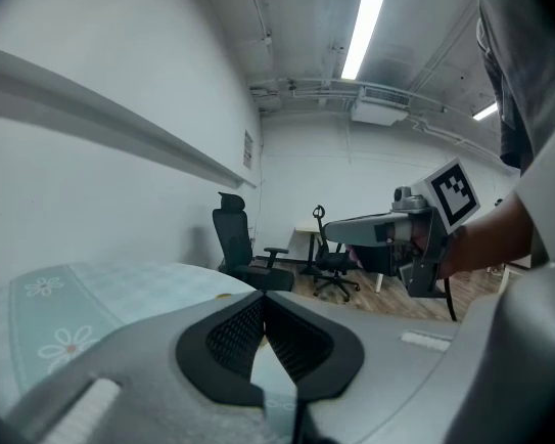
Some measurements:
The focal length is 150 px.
[request] Check if the spot at pixel (x=292, y=190) is closer to camera than the spot at pixel (x=323, y=294).
Options: Yes | No
[reply] No
[request] Checking: how far is the spot at pixel (x=304, y=165) from the spot at pixel (x=163, y=115)?
Options: 8.5ft | 36.2ft | 17.5ft | 4.1ft
[reply] 8.5ft
[request] What's the camera's distance to the spot at pixel (x=258, y=107)?
Options: 8.7ft | 4.6ft
[reply] 8.7ft
[request] the spot at pixel (x=232, y=264) or the spot at pixel (x=304, y=165) nearer to camera
Options: the spot at pixel (x=304, y=165) | the spot at pixel (x=232, y=264)
[reply] the spot at pixel (x=232, y=264)
[request] Judge whether the spot at pixel (x=297, y=187) lies more than 5ft away from the camera.
Options: Yes | No
[reply] Yes
